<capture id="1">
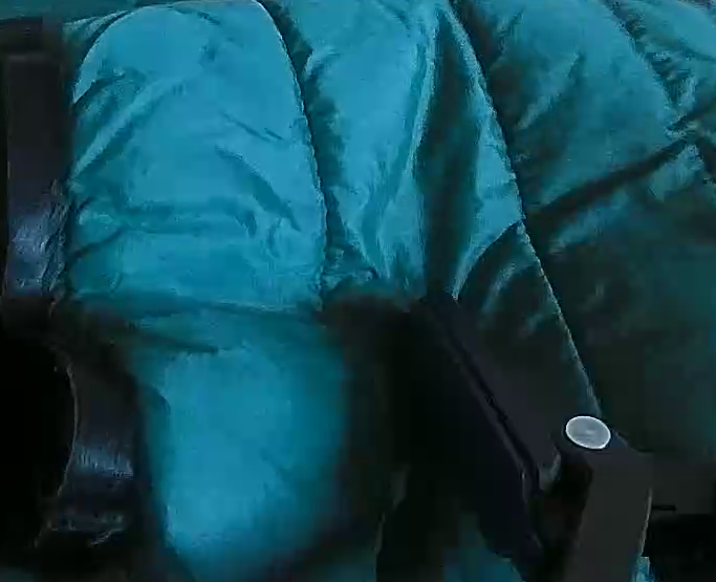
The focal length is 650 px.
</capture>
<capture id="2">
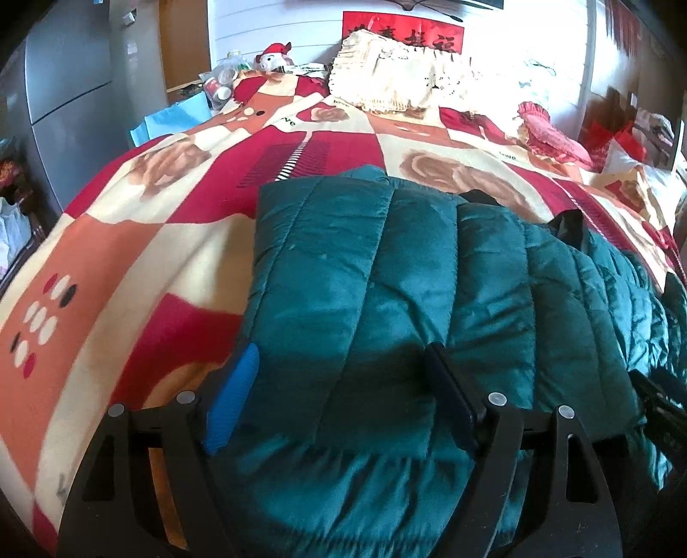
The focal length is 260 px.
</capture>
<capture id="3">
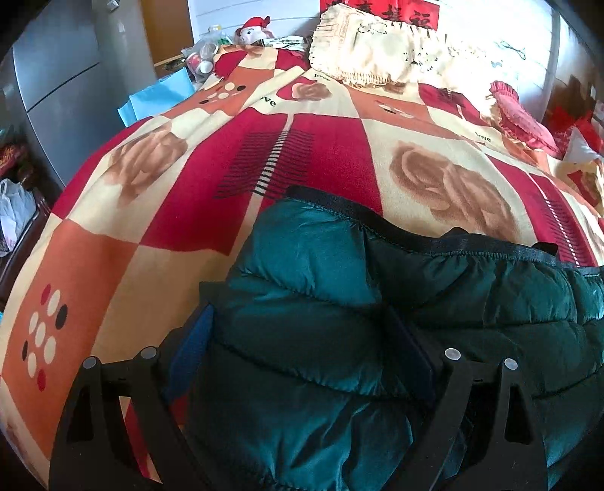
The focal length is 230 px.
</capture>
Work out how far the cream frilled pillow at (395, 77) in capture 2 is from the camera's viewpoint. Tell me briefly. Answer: About 67.3 centimeters from the camera.
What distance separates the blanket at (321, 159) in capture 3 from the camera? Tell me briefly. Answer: Somewhere near 27.7 centimeters.
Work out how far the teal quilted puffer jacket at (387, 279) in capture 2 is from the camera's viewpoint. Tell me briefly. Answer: Approximately 12.4 centimeters.
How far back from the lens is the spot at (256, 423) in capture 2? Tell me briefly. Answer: Close to 9.6 centimeters.
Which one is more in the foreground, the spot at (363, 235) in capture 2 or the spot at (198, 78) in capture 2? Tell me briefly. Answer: the spot at (363, 235) in capture 2
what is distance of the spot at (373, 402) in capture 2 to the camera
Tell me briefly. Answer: Close to 10.0 centimeters.
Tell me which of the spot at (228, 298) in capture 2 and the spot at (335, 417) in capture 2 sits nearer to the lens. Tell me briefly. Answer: That would be the spot at (335, 417) in capture 2.
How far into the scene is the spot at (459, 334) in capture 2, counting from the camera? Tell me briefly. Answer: Depth: 11.4 centimeters.
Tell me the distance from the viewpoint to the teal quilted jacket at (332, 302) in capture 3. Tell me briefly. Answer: I'd estimate 11.4 centimeters.
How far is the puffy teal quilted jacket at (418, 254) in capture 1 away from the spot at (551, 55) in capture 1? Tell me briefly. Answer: Around 5.7 centimeters.
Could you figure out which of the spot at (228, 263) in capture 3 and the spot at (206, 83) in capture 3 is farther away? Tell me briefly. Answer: The spot at (206, 83) in capture 3, by depth.
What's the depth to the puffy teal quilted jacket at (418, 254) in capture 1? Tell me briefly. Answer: Estimated at 11.6 centimeters.
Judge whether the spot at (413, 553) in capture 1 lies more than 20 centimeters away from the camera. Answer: Nope
